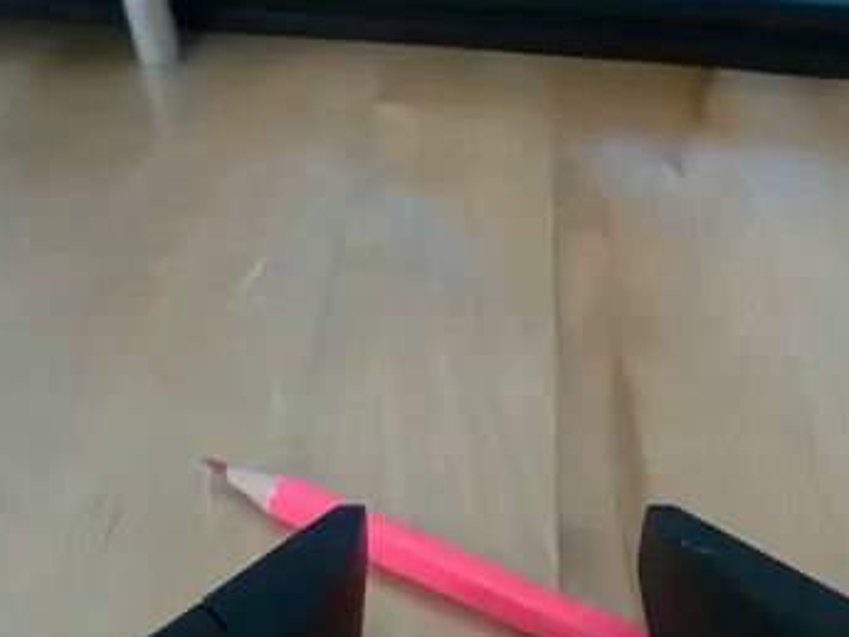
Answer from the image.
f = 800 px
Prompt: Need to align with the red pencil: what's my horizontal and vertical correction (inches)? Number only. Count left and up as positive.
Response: (-0.5, -0.6)

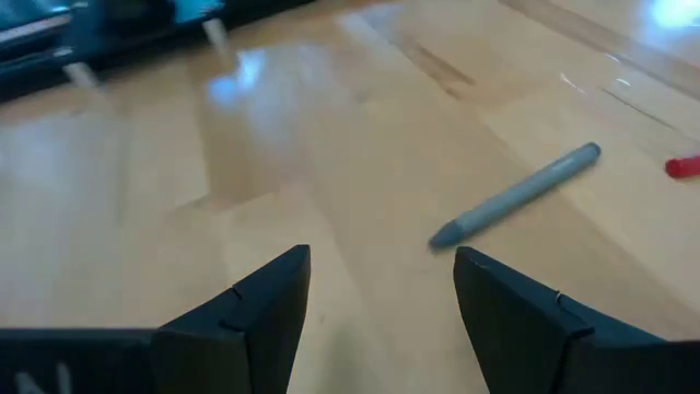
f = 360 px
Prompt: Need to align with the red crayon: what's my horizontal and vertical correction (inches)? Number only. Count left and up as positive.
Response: (-4.9, +0.8)

